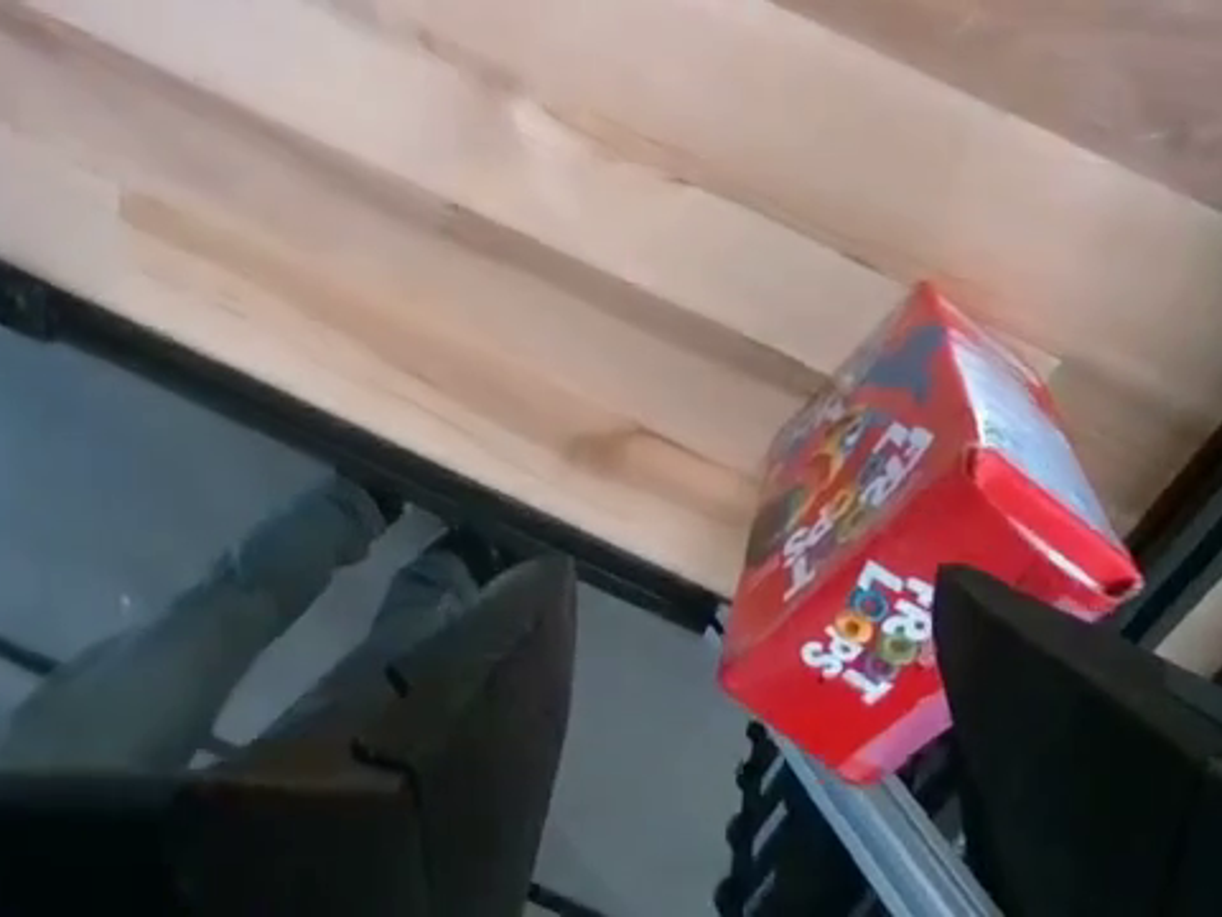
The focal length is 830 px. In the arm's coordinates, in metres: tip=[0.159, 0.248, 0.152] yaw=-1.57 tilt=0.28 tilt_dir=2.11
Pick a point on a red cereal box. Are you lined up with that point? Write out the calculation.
Red cereal box: pixel (925, 475)
Going straight down, the gripper lands at: (845, 266)
Error right in the image ≈ 0.023 m
Error up in the image ≈ -0.007 m
Image right, in the arm's axes = (cos(yaw), sin(yaw)) = (cos(-1.57), sin(-1.57)) = (0.001, -1.000)
Image up, in the arm's axes = (-sin(yaw), cos(yaw)) = (1.000, 0.001)
Move = error right * image right + error up * image up = 0.023 * (0.001, -1.000) + (-0.007) * (1.000, 0.001) = (-0.007, -0.023) m
Goal = tip + move = (0.159, 0.248) + (-0.007, -0.023) = (0.152, 0.225) m
Distance to move = sqrt((-0.007)^2 + (-0.023)^2) = 0.024 m
Lined up (within 0.02 m)? 0.024 >= 0.02, so no
